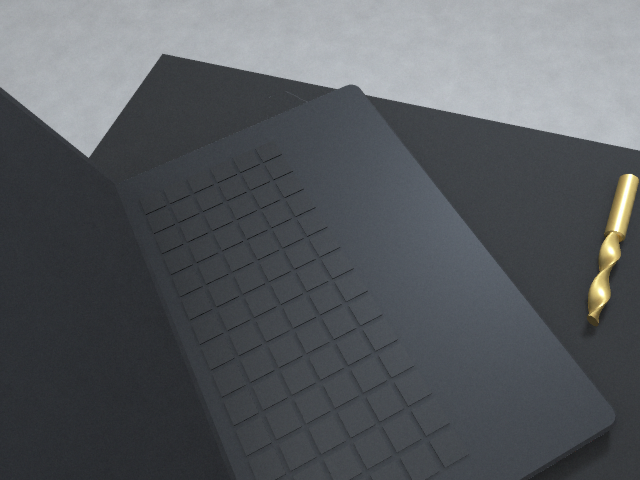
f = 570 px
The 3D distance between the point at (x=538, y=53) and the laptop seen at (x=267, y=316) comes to 1.424 metres.
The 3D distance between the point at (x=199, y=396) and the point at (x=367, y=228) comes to 0.157 metres.
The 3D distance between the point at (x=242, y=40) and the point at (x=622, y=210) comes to 1.442 metres.
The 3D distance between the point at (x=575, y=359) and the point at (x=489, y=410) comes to 0.063 metres.
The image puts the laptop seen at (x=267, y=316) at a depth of 0.364 metres.
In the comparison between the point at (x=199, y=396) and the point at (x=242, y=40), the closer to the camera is the point at (x=199, y=396).
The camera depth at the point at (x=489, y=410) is 0.324 metres.
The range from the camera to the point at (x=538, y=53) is 1.520 metres.
